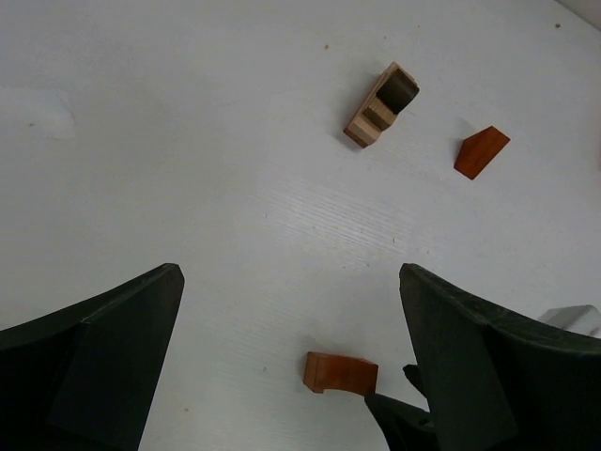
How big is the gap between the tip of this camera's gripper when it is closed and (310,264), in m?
0.207

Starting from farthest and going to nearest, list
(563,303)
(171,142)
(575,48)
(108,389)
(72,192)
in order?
(575,48)
(563,303)
(171,142)
(72,192)
(108,389)

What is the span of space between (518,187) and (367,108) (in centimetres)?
23.4

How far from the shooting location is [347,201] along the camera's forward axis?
14.82 inches

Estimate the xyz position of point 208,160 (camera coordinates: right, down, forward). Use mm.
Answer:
(-87, -65, 339)

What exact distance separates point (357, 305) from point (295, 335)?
0.227 feet

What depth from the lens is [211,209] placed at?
1.097 feet

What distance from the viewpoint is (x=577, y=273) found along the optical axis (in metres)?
0.459

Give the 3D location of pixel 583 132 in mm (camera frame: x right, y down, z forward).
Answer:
(383, -134, 497)

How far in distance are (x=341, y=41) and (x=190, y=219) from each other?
253mm

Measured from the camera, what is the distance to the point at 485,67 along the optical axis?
0.458 m

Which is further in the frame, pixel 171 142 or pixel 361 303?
pixel 361 303

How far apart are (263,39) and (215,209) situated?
18.3 centimetres

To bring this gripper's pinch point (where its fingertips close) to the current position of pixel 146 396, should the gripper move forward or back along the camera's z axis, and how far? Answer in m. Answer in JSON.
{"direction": "back", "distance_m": 0.032}

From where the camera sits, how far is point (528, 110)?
1.545 feet

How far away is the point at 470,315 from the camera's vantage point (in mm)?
90

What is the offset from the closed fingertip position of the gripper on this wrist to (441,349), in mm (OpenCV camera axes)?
(46, 18, -44)

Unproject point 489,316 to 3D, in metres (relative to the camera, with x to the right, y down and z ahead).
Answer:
(0.045, 0.021, 0.089)

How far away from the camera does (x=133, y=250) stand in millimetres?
310

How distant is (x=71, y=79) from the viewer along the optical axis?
1.026 feet

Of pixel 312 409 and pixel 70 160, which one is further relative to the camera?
pixel 312 409

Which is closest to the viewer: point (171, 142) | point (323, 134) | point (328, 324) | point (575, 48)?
point (171, 142)

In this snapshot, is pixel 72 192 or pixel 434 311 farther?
pixel 72 192

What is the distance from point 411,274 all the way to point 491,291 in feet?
1.100

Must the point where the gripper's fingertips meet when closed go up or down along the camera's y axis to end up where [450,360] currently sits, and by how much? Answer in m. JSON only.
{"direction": "down", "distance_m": 0.019}

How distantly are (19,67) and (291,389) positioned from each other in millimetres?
361

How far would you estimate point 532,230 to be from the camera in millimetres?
446
